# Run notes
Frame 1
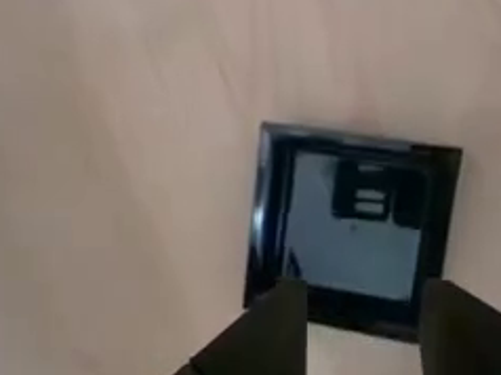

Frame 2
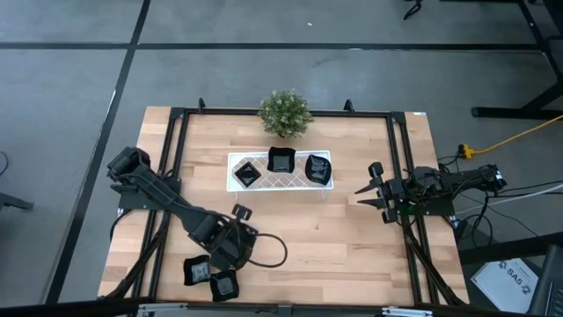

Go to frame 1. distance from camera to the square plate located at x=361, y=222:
219 millimetres
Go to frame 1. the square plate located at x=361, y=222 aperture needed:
63 millimetres
